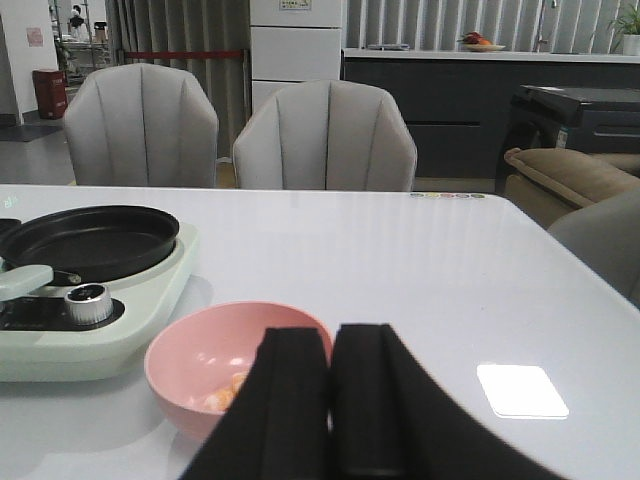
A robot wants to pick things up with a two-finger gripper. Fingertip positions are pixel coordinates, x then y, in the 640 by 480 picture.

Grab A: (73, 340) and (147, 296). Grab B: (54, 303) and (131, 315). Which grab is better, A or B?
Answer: B

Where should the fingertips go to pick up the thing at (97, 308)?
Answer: [[50, 317], [126, 303]]

